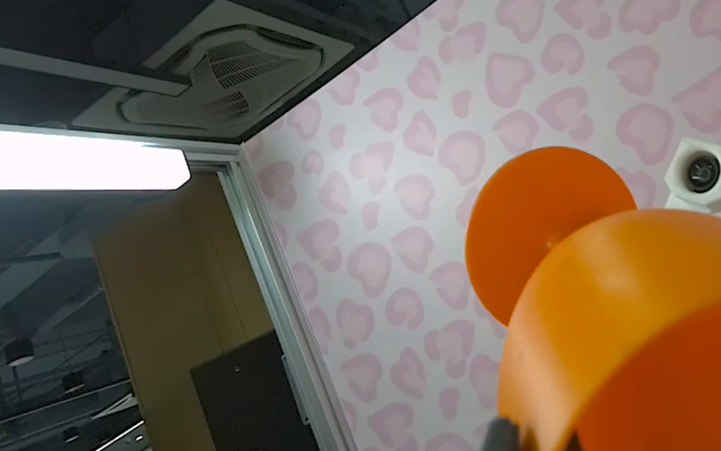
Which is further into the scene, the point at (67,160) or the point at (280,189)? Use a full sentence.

Of the two, the point at (67,160) and the point at (280,189), the farther is the point at (280,189).

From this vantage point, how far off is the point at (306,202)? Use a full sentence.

The range from the camera to the point at (306,202) is 37.8 inches.

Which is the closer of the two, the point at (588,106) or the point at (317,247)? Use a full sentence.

In the depth comparison of the point at (588,106) and the point at (317,247), the closer one is the point at (588,106).

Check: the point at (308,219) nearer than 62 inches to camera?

Yes.

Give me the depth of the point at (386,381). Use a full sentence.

The point at (386,381) lies at roughly 35.1 inches from the camera.

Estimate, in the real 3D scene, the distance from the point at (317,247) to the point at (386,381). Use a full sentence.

The segment joining the point at (317,247) and the point at (386,381) has a length of 8.1 inches.

